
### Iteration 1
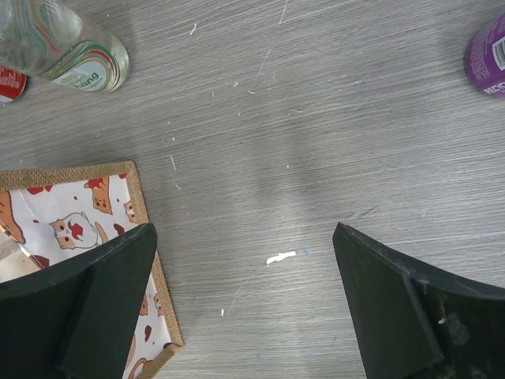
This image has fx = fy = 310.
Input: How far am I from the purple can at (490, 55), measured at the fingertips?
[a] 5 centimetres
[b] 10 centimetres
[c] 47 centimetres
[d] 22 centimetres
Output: d

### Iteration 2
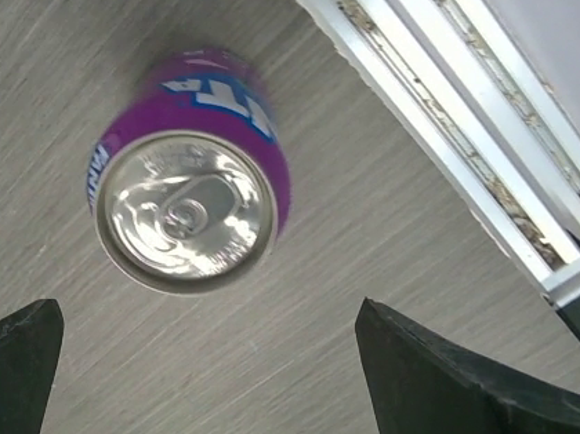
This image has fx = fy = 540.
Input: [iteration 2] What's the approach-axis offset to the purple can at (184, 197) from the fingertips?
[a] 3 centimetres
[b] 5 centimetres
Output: a
